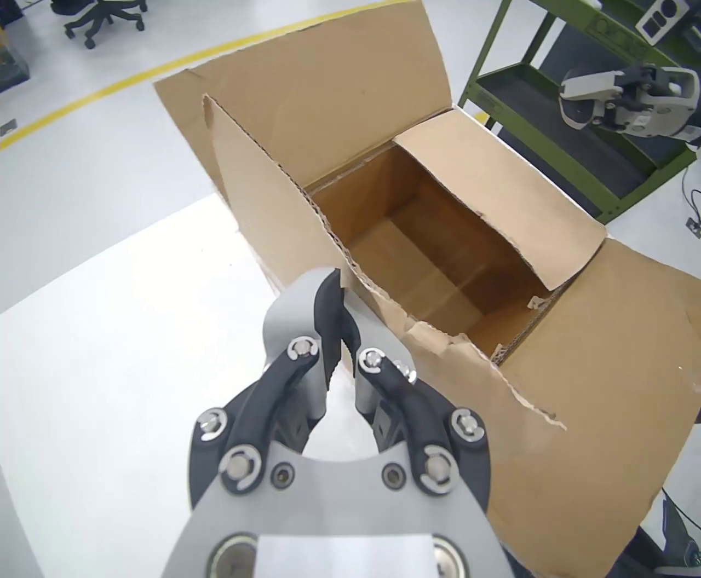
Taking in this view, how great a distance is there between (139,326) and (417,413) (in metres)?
0.418

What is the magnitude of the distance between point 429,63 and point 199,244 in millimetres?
397

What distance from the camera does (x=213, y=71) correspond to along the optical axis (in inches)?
7.81

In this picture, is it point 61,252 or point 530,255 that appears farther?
point 61,252

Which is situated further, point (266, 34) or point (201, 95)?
point (266, 34)

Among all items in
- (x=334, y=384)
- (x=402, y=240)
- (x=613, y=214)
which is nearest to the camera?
(x=334, y=384)

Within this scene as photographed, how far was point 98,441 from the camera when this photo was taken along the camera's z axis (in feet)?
0.987

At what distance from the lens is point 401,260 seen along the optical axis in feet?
1.352

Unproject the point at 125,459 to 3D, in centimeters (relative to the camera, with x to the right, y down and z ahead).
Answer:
(-26.2, 20.3, 29.7)

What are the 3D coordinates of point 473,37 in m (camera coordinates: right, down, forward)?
(1.086, -2.075, 1.952)

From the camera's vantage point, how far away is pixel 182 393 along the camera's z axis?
330 mm

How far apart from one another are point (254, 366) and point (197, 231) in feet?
0.787

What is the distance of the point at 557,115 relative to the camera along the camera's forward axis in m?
0.905

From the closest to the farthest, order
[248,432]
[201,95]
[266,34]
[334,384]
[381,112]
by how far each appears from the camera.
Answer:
[248,432] → [201,95] → [381,112] → [334,384] → [266,34]

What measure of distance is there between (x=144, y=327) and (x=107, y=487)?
199 millimetres

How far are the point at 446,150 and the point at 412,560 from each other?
33.1 cm

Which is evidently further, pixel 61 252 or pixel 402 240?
pixel 61 252

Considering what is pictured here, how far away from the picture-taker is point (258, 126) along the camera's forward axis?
226 mm

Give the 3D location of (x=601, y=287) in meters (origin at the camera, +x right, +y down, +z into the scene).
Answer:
(0.242, -0.005, 0.228)

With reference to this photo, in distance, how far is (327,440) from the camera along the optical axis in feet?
1.060

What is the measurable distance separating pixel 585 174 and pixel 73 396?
130.4cm

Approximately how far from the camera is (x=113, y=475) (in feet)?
0.949

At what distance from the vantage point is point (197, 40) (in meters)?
1.721
